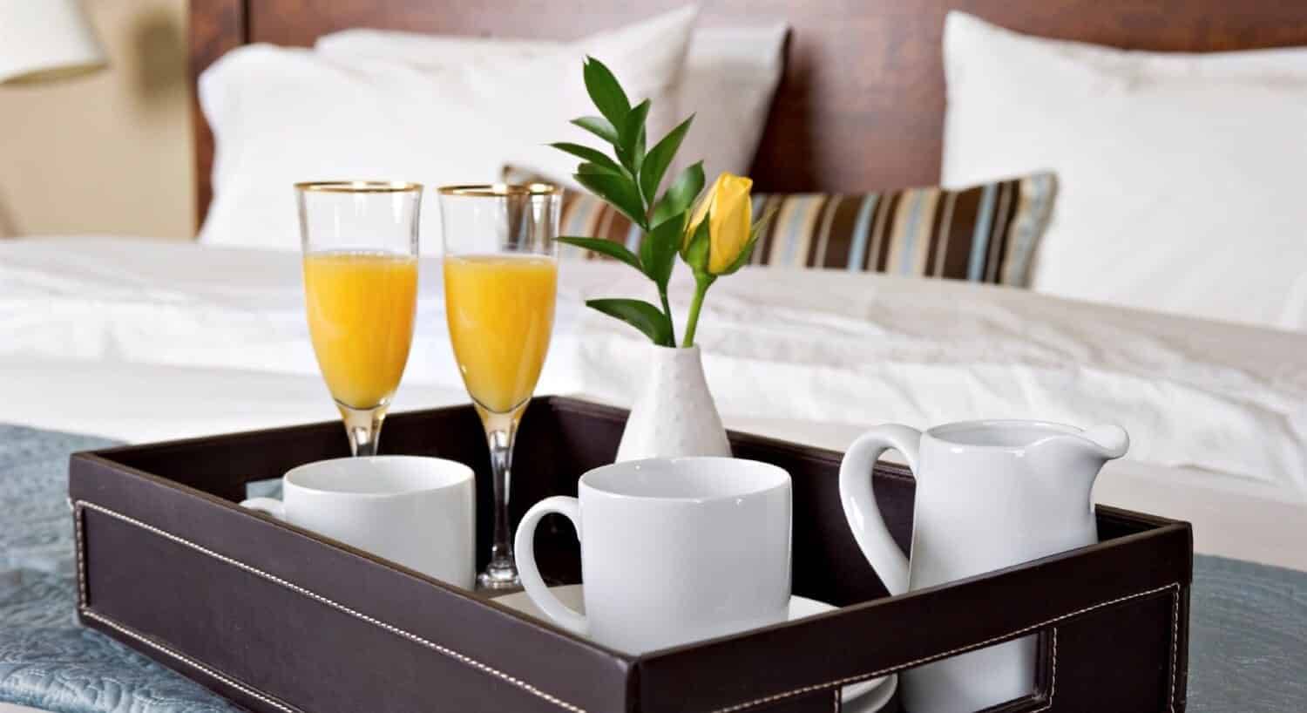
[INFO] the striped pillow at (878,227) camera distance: 2.2m.
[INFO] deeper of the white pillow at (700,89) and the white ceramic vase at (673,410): The white pillow.
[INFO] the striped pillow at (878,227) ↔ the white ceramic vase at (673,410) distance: 1.1m.
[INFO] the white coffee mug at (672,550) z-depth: 1.0m.
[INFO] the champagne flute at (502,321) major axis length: 0.2m.
